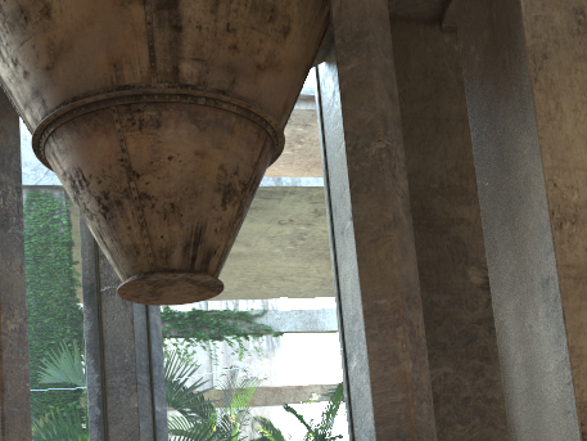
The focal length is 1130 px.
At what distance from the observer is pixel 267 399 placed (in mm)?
51875

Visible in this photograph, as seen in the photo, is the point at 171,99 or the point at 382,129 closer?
the point at 382,129

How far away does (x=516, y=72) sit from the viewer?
7.06 metres

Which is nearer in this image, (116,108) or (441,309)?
(116,108)

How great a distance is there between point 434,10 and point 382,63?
2.69 metres

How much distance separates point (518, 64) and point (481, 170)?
0.90 meters

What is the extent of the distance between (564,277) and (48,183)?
42.7 m

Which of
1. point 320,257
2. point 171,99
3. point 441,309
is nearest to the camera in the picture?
point 171,99

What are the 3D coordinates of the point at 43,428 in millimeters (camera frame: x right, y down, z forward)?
(-8663, 7267, 39994)

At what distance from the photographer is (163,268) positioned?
8836 mm

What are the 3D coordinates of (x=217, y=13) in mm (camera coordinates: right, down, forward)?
(-536, -1504, 8794)

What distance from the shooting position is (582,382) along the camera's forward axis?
244 inches

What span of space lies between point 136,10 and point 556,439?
4.42 m

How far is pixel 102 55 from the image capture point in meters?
8.71

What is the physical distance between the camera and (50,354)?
4551 centimetres

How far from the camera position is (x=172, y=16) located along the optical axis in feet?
28.5

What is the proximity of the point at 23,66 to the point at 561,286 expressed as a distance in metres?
4.69

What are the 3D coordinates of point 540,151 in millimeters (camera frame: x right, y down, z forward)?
(1460, -415, 6689)

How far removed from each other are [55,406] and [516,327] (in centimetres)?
4013

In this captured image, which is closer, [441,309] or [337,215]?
[441,309]

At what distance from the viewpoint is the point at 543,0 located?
706 centimetres

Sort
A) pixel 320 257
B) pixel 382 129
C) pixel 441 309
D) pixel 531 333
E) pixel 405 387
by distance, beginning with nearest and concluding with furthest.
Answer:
pixel 531 333, pixel 405 387, pixel 382 129, pixel 441 309, pixel 320 257

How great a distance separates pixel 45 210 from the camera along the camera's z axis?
47061 mm
